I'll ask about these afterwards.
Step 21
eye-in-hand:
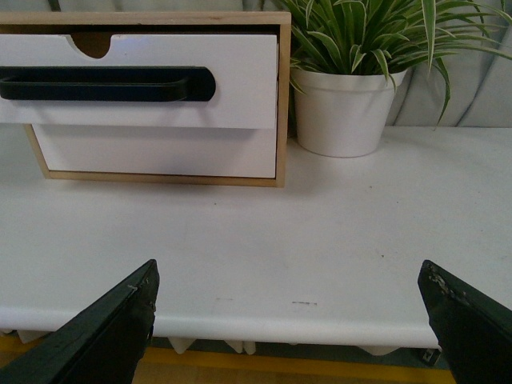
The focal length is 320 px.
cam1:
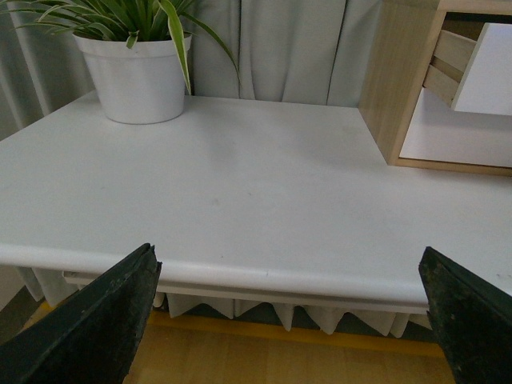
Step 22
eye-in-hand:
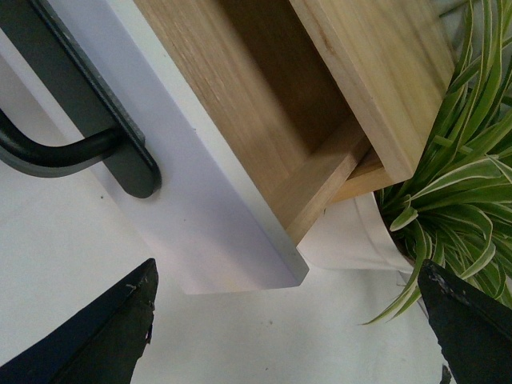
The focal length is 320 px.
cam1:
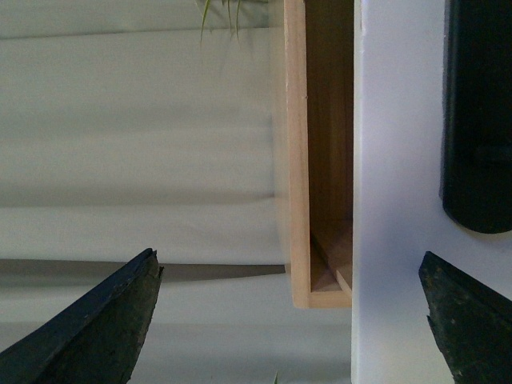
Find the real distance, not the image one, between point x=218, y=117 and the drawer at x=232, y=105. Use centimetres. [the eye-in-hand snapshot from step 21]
1.9
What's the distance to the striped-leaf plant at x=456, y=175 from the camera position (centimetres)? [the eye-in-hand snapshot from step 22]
17.8
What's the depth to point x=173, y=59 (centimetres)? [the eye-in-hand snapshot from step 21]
28.0
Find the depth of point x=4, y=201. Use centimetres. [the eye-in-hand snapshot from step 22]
21.8
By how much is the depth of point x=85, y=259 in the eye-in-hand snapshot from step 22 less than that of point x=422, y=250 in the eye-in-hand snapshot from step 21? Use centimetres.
8.7
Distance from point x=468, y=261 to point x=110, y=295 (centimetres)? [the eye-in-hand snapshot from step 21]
34.3
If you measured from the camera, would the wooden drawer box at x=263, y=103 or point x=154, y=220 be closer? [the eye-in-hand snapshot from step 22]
point x=154, y=220
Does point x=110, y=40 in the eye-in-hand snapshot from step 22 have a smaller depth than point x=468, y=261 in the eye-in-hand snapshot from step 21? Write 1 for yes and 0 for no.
1
